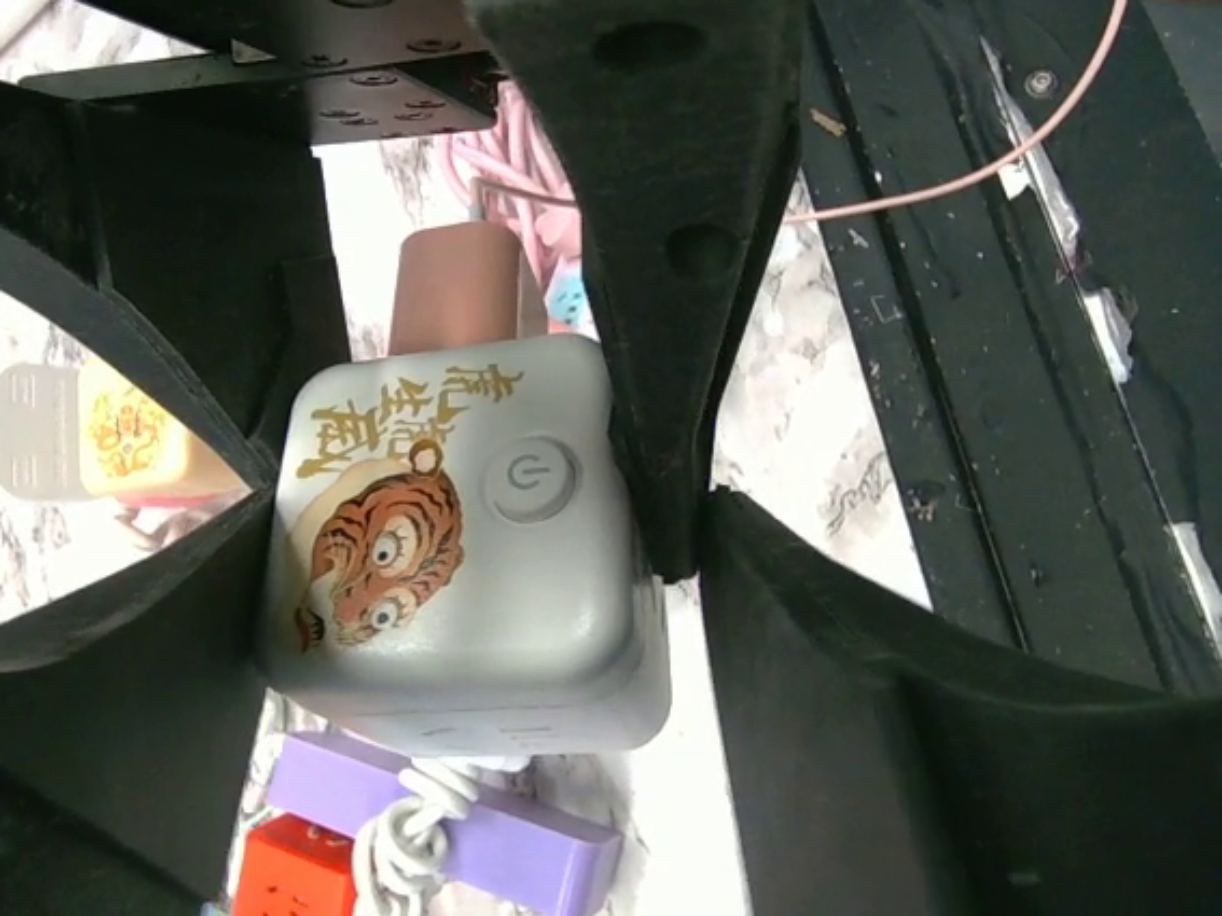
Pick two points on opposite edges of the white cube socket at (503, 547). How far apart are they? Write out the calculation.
Real size: about 5.4 cm
Edges: (270, 565), (635, 538)
Size in pixels = sqrt((635 - 270)^2 + (565 - 538)^2) = 366 px
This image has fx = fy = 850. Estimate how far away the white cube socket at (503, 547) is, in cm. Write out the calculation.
Distance = focal length * real size / size in pixels = 850 * 5.4 / 366 = 12.5 cm
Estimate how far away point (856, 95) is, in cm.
39.8
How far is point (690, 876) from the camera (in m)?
0.364
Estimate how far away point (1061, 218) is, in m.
0.354
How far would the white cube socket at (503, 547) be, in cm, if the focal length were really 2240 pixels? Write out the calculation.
Distance = focal length * real size / size in pixels = 2240 * 5.4 / 366 = 33.0 cm
